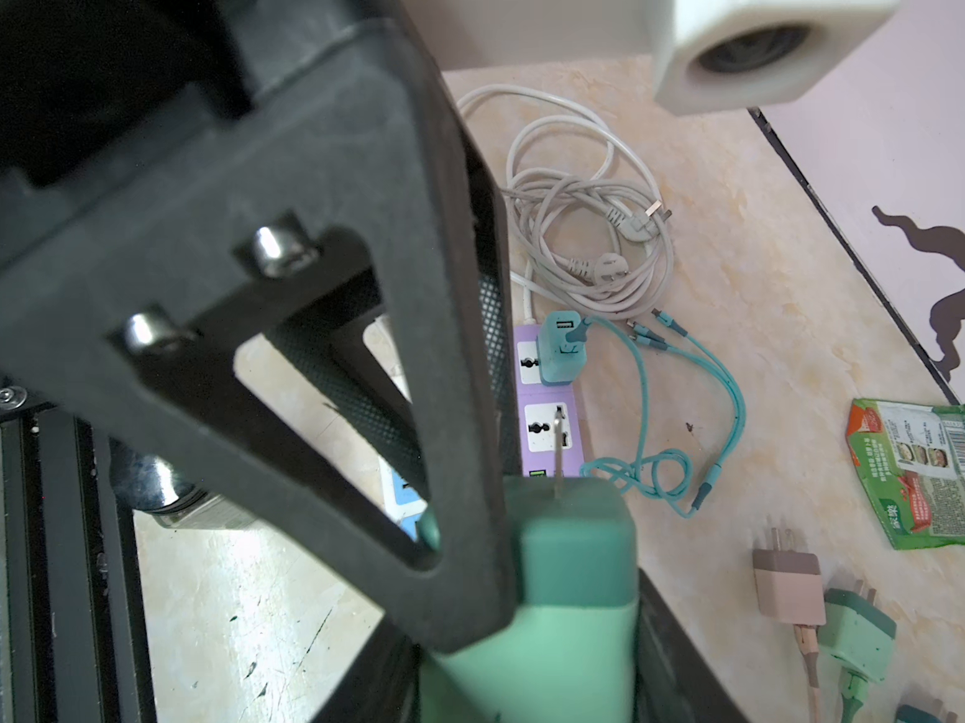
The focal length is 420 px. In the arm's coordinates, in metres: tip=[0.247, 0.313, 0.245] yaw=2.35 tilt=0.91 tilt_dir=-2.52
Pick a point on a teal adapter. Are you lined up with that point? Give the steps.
Teal adapter: at (559, 349)
Where the gripper would land if lowered vertically: (520, 592)
Offset right in the image: about 0.056 m
Offset up in the image: about 0.130 m
Image right, in the arm's axes = (cos(yaw), sin(yaw)) = (cos(2.35), sin(2.35)) = (-0.703, 0.711)
Image up, in the arm's axes = (-sin(yaw), cos(yaw)) = (-0.711, -0.703)
Move = offset right * image right + offset up * image up = 0.056 * (-0.703, 0.711) + 0.130 * (-0.711, -0.703) = (-0.132, -0.052) m
Target = tip + move = (0.247, 0.313) + (-0.132, -0.052) = (0.115, 0.261) m
Length of the move = sqrt((-0.132)^2 + (-0.052)^2) = 0.142 m
Lined up (within 0.02 m)? 0.142 >= 0.02, so no
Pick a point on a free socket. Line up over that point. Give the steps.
Free socket: at (537, 427)
Where the gripper would land if lowered vertically: (520, 592)
Offset right in the image: about 0.051 m
Offset up in the image: about 0.092 m
Image right, in the arm's axes = (cos(yaw), sin(yaw)) = (cos(2.35), sin(2.35)) = (-0.703, 0.711)
Image up, in the arm's axes = (-sin(yaw), cos(yaw)) = (-0.711, -0.703)
Move = offset right * image right + offset up * image up = 0.051 * (-0.703, 0.711) + 0.092 * (-0.711, -0.703) = (-0.101, -0.028) m
Target = tip + move = (0.247, 0.313) + (-0.101, -0.028) = (0.146, 0.285) m
Length of the move = sqrt((-0.101)^2 + (-0.028)^2) = 0.105 m
Lined up already (within 0.02 m)? 0.105 >= 0.02, so no
